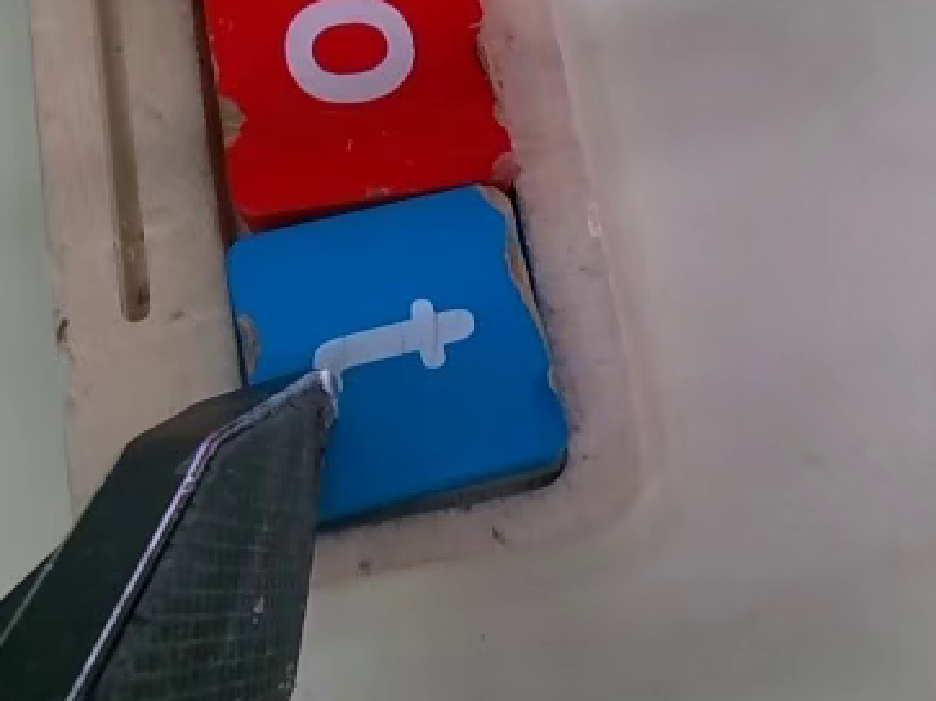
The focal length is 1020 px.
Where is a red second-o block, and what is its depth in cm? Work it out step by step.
Position in the image: (346, 65)
Edges: (222, 103), (478, 57)
Apparent size = √((478 − 222)² + (103 − 57)²) = 260 px
Real size ≈ 2.8 cm
Distance = focal length × real size ÷ apparent size = 1020 × 2.8 ÷ 260 = 11.0 cm
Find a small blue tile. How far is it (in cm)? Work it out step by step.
Position in the image: (457, 416)
Edges: (363, 213), (433, 503)
Apparent size = √((433 − 363)² + (503 − 213)²) = 298 px
Real size ≈ 3.1 cm
Distance = focal length × real size ÷ apparent size = 1020 × 3.1 ÷ 298 = 10.6 cm
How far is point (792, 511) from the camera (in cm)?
10.9
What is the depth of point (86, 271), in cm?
10.9
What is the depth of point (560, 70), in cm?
11.9
